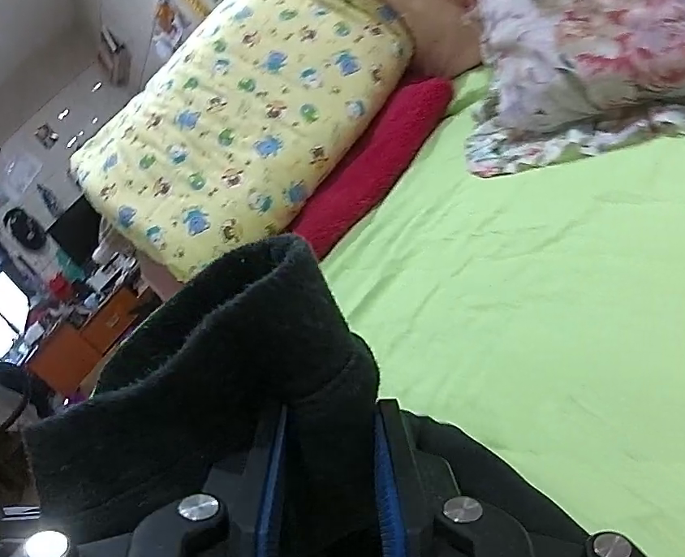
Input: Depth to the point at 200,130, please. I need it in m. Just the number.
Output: 0.654
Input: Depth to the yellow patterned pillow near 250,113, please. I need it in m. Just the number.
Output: 0.656
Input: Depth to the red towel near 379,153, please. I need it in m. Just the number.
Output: 0.658
